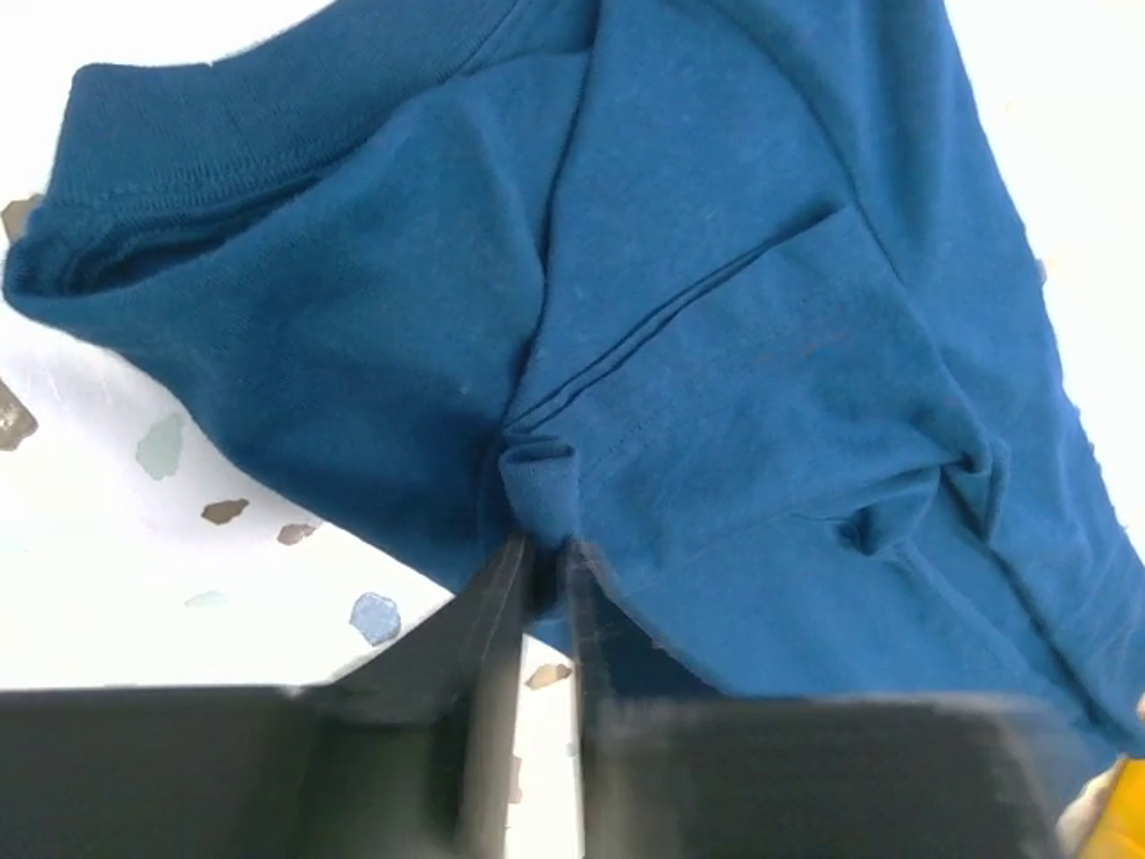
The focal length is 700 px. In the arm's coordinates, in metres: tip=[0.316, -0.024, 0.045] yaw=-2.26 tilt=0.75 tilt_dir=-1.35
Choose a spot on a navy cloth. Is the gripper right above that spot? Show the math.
Navy cloth: at (666, 281)
Spot straight below the gripper: (487, 503)
Offset right in the image: about 0.051 m
Offset up in the image: about 0.053 m
Image right, in the arm's axes = (cos(yaw), sin(yaw)) = (cos(-2.26), sin(-2.26)) = (-0.636, -0.772)
Image up, in the arm's axes = (-sin(yaw), cos(yaw)) = (0.772, -0.636)
Move = offset right * image right + offset up * image up = 0.051 * (-0.636, -0.772) + 0.053 * (0.772, -0.636) = (0.008, -0.073) m
Target = tip + move = (0.316, -0.024) + (0.008, -0.073) = (0.324, -0.097) m
Length of the move = sqrt(0.008^2 + (-0.073)^2) = 0.073 m
Lined up (within 0.02 m)? 0.073 >= 0.02, so no
